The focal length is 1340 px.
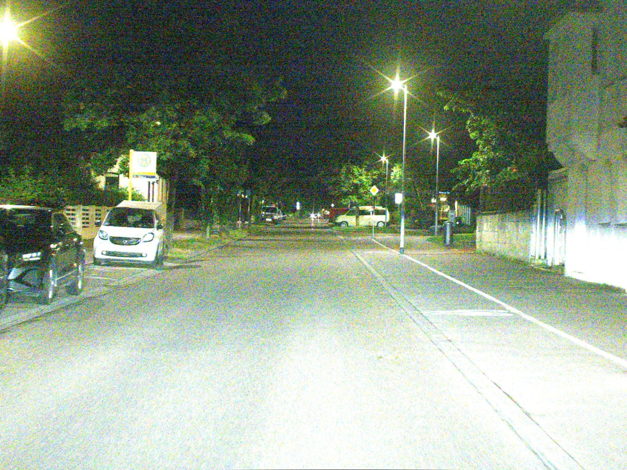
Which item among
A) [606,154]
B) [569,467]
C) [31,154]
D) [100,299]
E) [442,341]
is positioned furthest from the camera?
[31,154]

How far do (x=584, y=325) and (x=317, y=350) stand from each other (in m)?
4.73

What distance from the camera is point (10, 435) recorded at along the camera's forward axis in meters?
8.88

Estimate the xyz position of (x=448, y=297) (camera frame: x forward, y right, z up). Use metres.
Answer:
(23.02, 2.32, -1.07)

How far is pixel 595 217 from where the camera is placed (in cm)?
2986

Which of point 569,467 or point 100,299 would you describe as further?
point 100,299

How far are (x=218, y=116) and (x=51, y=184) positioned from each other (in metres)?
6.00

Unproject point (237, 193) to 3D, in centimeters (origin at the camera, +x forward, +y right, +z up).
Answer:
(7151, -403, 221)

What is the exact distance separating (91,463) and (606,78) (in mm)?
21482

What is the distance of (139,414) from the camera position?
32.3ft

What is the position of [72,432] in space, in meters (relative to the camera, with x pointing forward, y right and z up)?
(9.06, -1.62, -1.32)

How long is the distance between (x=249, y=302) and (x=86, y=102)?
23.9m

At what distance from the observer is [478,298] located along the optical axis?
889 inches

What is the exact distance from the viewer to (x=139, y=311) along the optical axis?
19372 millimetres

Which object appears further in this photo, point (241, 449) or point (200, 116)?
point (200, 116)

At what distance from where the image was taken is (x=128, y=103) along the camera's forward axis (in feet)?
154

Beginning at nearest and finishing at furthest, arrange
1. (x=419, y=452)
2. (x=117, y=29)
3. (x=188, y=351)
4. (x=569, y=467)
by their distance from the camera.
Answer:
(x=569, y=467) → (x=419, y=452) → (x=188, y=351) → (x=117, y=29)

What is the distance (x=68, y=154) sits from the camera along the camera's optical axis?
49.0 m

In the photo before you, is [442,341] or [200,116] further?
[200,116]

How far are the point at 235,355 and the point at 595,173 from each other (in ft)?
58.0

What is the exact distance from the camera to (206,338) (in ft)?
51.2

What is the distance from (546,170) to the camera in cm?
3668

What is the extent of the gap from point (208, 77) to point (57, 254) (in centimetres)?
2624
